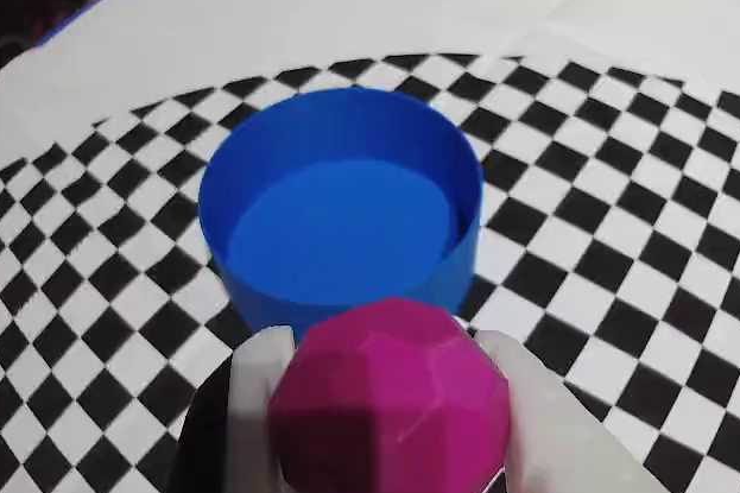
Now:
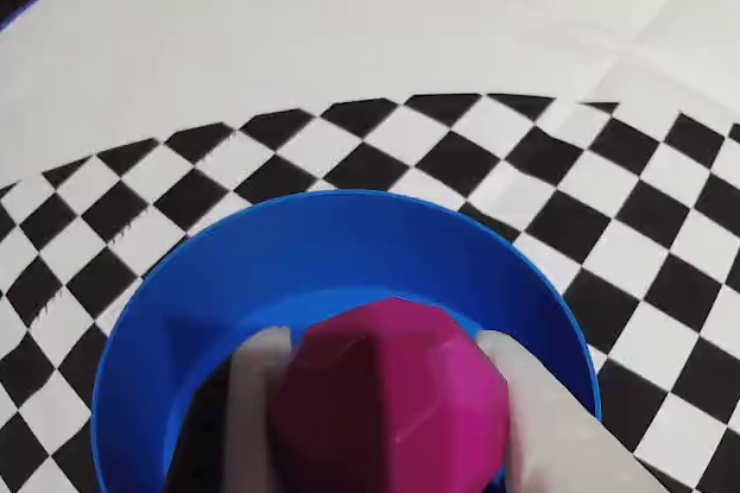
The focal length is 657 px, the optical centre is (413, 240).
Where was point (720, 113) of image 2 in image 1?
[602, 61]
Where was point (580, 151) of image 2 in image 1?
[494, 84]
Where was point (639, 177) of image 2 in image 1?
[535, 98]
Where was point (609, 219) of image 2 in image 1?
[512, 122]
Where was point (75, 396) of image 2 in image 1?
[160, 236]
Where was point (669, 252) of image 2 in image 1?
[552, 140]
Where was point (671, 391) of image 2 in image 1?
[550, 215]
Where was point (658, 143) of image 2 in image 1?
[551, 79]
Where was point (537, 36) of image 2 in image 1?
[473, 17]
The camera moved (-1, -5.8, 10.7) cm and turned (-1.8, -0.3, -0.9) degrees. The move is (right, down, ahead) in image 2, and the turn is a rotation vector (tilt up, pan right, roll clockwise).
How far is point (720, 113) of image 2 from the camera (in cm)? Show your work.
Same point in image 1: (602, 61)
Lens distortion: too large to triangulate
Depth by eye ~ 21.6 cm
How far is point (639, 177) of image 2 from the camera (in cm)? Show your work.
Same point in image 1: (535, 98)
Lens distortion: too large to triangulate
Depth by eye ~ 19.9 cm
